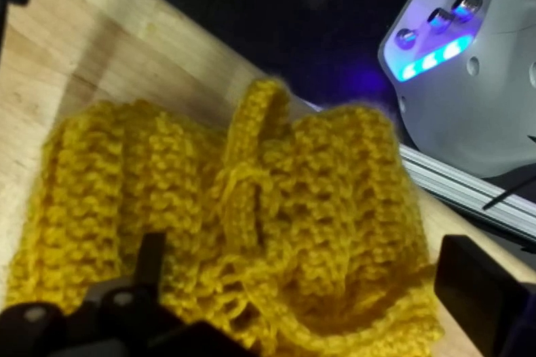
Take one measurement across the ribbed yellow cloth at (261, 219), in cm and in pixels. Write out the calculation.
Actual span ≈ 13.7 cm
Endpoints: (41, 170), (427, 256)
Span in pixels = sqrt((427 - 41)^2 + (256 - 170)^2) = 395 px
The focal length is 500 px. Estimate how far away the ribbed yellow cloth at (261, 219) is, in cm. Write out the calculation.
Distance from the camera = focal length * actual span / span in pixels = 500 * 13.7 / 395 = 17.3 cm
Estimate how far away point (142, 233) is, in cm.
15.8
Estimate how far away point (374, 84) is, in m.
0.408
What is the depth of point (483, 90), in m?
0.324
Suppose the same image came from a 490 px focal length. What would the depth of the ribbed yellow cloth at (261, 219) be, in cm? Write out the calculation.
Distance from the camera = focal length * actual span / span in pixels = 490 * 13.7 / 395 = 17.0 cm
